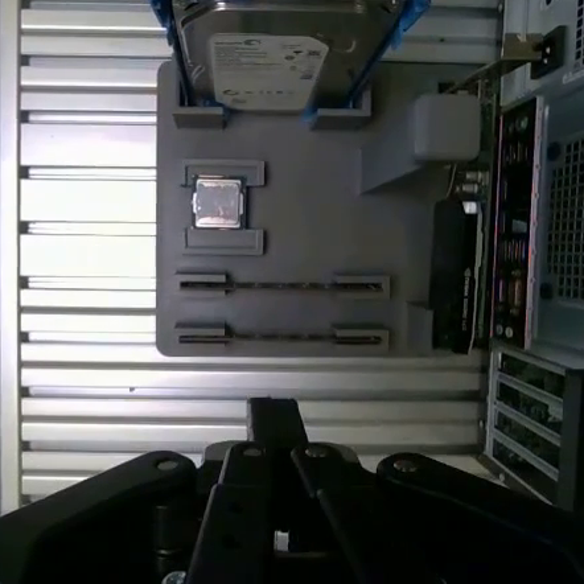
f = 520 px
**Question:** How much jaw opening does the square silver processor chip require, in cm? Number only.
**Answer:** 3.5

**Question:** Give me the range from the camera to the square silver processor chip. I need it in cm. Number only.
**Answer:** 35.4

**Question:** What's the depth to the hard drive, in cm? Number only.
**Answer:** 25.4

**Question:** How distant is the hard drive @ (x=295, y=45) from the square silver processor chip @ (x=218, y=197), in cm? Number only.
**Answer:** 12.4

